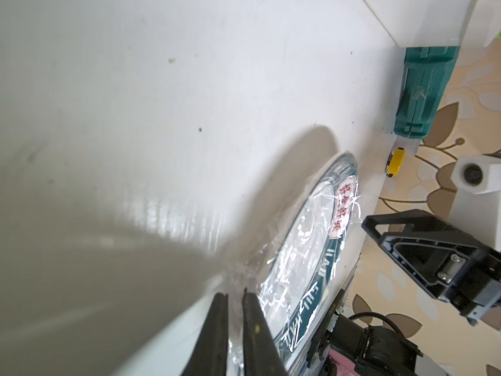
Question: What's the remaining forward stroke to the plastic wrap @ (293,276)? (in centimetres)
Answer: 4.4cm along the approach axis.

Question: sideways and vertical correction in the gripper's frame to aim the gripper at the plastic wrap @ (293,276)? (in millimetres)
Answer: Go 40mm to the right and 34mm down.

